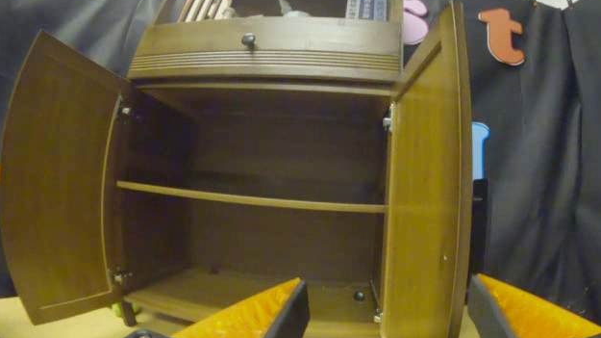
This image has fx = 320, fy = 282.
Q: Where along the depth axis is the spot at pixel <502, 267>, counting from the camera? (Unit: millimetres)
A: It's roughly 751 millimetres from the lens.
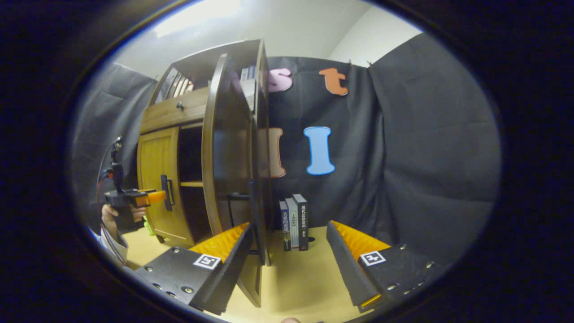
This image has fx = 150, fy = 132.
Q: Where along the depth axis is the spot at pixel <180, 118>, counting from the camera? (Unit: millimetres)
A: It's roughly 366 millimetres from the lens.
